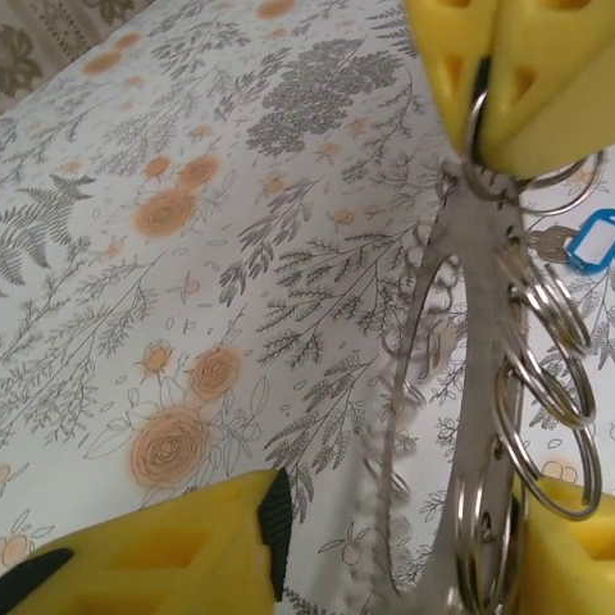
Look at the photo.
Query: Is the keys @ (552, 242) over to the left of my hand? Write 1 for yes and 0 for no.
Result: 0
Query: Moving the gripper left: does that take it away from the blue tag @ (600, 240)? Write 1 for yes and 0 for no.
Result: 1
